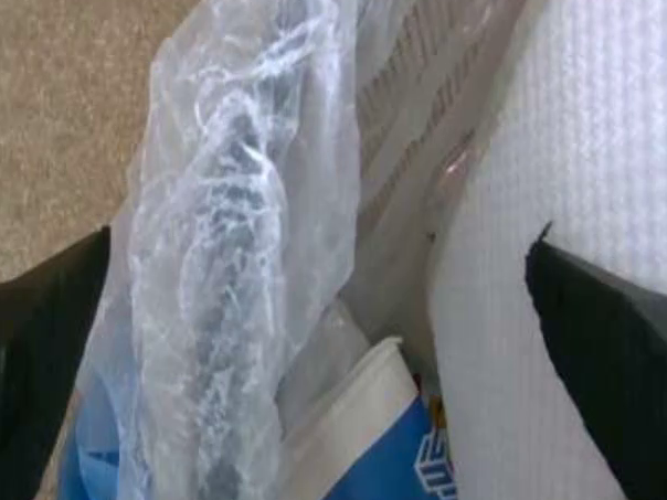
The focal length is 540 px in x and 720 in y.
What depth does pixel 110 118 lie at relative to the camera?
378 mm

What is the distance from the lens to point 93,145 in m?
0.368

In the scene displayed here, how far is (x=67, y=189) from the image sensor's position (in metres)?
0.354

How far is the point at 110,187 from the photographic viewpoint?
1.192 feet

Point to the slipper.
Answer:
[665,83]

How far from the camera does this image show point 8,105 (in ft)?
1.184

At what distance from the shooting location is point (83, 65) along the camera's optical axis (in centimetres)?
38.4

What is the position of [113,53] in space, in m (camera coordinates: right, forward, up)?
(-0.166, 0.394, 0.112)

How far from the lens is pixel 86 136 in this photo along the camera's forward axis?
36.9 cm

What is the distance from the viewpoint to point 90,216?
13.92 inches

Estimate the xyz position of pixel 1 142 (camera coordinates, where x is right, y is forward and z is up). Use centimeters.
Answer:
(-22.9, 35.1, 5.6)
